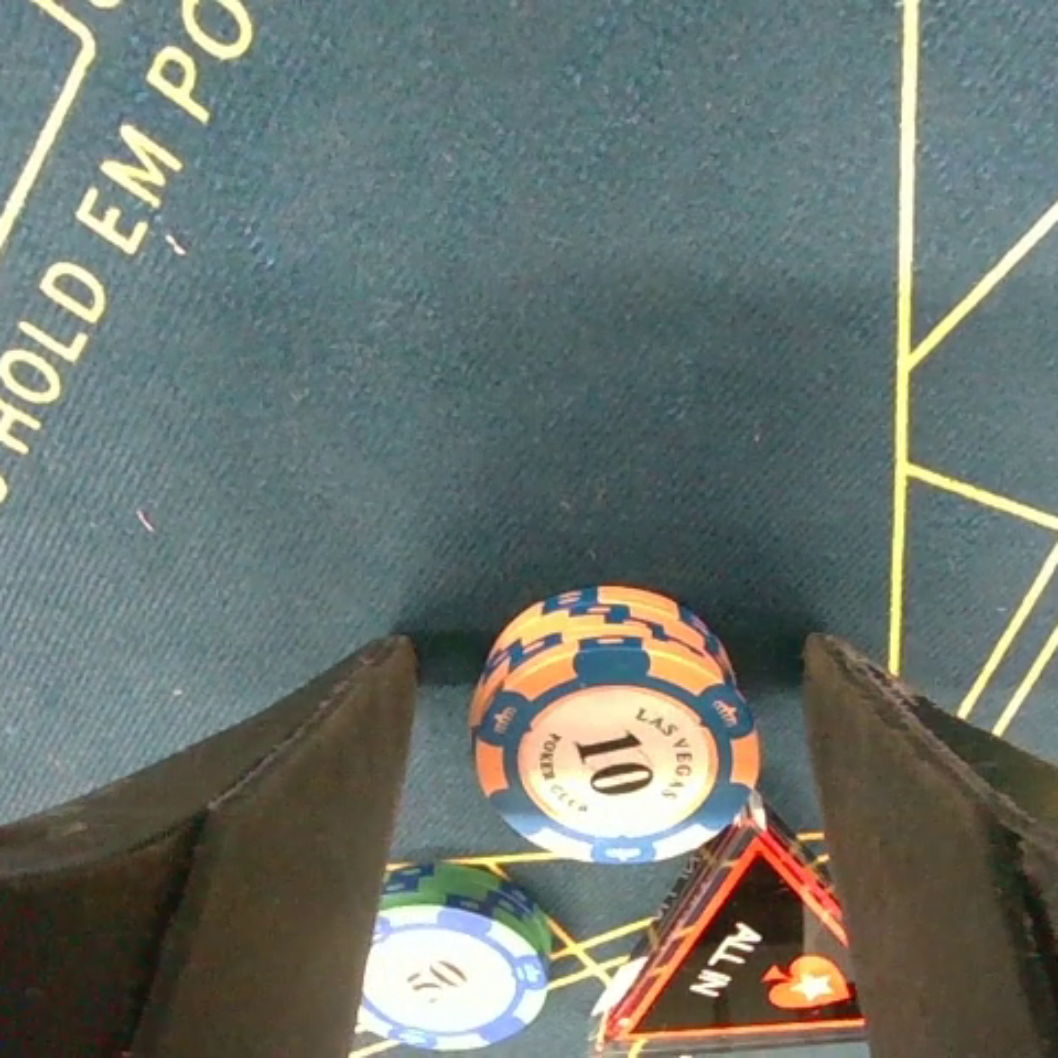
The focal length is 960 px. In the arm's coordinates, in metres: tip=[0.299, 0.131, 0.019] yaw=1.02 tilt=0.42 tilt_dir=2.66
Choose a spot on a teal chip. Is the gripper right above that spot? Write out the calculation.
Teal chip: at (441, 970)
Spot straight below the gripper: (598, 711)
Offset right in the image ≈ -0.029 m
Offset up in the image ≈ -0.056 m
Image right, in the arm's axes = (cos(yaw), sin(yaw)) = (cos(1.02), sin(1.02)) = (0.523, 0.852)
Image up, in the arm's axes = (-sin(yaw), cos(yaw)) = (-0.852, 0.523)
Move = offset right × image right + offset up × image up = -0.029 × (0.523, 0.852) + (-0.056) × (-0.852, 0.523) = (0.033, -0.054) m
Goal = tip + move = (0.299, 0.131) + (0.033, -0.054) = (0.332, 0.077) m
Length of the move = √(0.033² + (-0.054)²) = 0.063 m
Lined up (within 0.02 m)? 0.063 ≥ 0.02, so no
